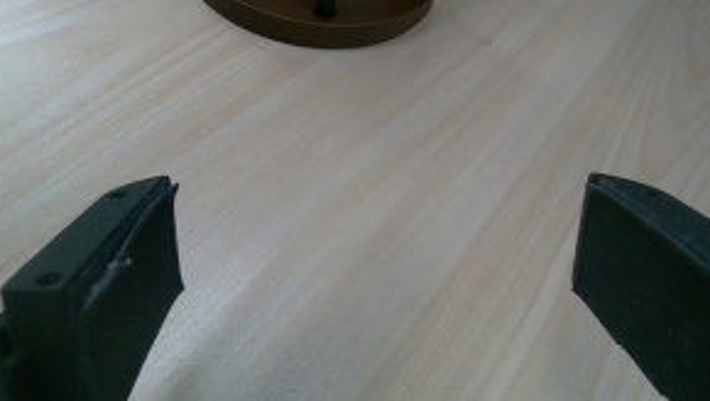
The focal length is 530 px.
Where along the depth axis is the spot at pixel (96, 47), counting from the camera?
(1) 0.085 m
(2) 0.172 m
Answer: (2) 0.172 m
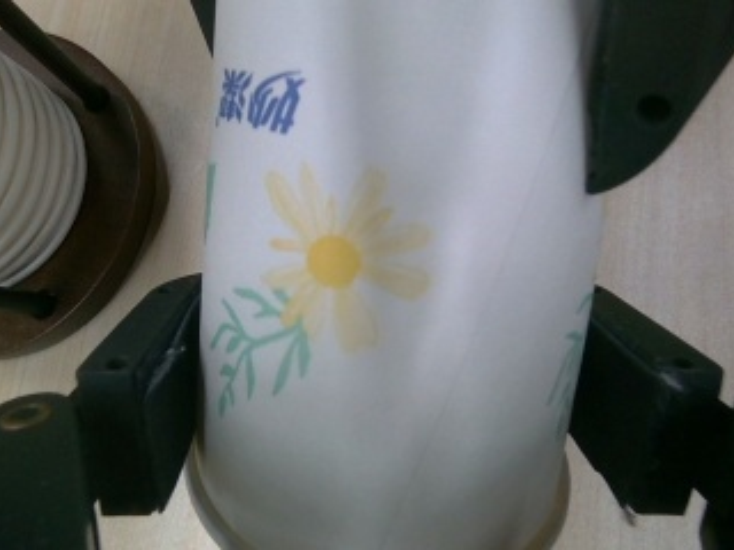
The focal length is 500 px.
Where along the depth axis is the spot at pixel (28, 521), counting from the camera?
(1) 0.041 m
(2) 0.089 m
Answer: (1) 0.041 m
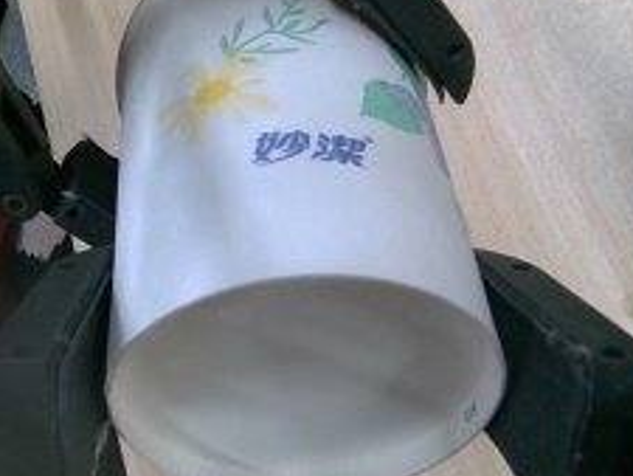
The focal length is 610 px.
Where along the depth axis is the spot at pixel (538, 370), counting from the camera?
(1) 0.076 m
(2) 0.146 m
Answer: (1) 0.076 m
